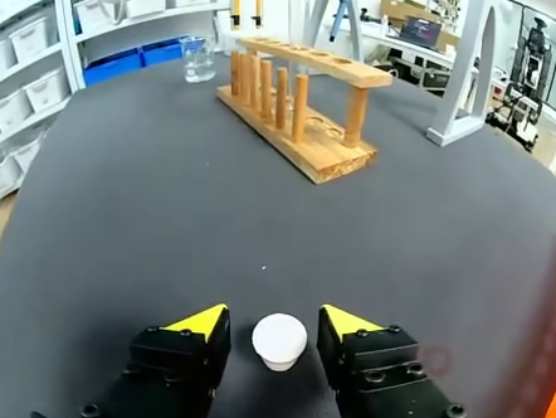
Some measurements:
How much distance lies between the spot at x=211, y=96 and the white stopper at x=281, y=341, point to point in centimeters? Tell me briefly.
36.5 cm

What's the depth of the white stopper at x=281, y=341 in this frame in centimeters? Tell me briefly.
9.5 cm.

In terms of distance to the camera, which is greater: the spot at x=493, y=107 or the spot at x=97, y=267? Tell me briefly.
The spot at x=493, y=107, I'd say.

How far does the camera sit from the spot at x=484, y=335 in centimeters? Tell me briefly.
The camera is 10.8 cm from the spot at x=484, y=335.

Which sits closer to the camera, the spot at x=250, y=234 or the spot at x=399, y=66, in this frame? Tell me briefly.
The spot at x=250, y=234, by the look of it.

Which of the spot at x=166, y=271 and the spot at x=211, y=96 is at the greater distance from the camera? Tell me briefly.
The spot at x=211, y=96 is further away.

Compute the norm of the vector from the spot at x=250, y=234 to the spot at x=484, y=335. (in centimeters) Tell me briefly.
About 16.4 cm.

